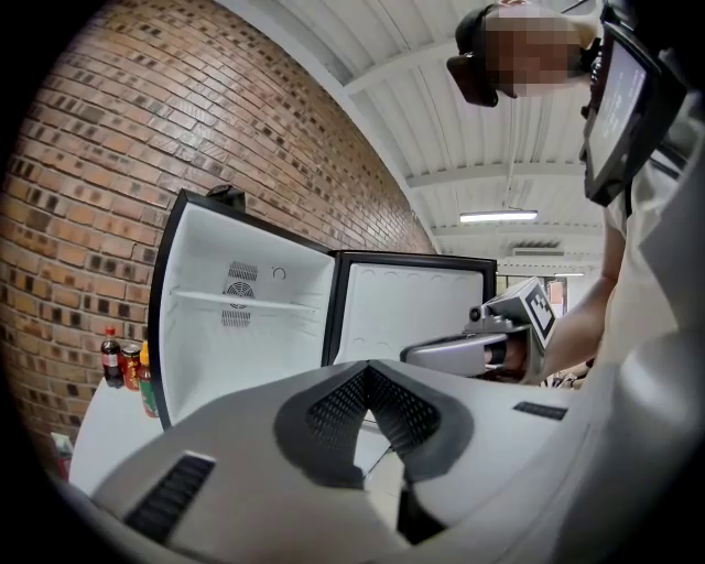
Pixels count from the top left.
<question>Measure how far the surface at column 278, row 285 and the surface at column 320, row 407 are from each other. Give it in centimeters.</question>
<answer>~55.8 centimeters.</answer>
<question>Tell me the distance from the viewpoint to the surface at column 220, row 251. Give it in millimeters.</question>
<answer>~376 millimeters.</answer>
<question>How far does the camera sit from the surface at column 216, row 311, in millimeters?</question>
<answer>~406 millimeters.</answer>
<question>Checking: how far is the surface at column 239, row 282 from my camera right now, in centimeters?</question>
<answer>~44.4 centimeters.</answer>
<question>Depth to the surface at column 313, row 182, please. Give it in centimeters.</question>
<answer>~86.6 centimeters.</answer>
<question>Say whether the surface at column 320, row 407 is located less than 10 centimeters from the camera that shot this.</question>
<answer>Yes.</answer>
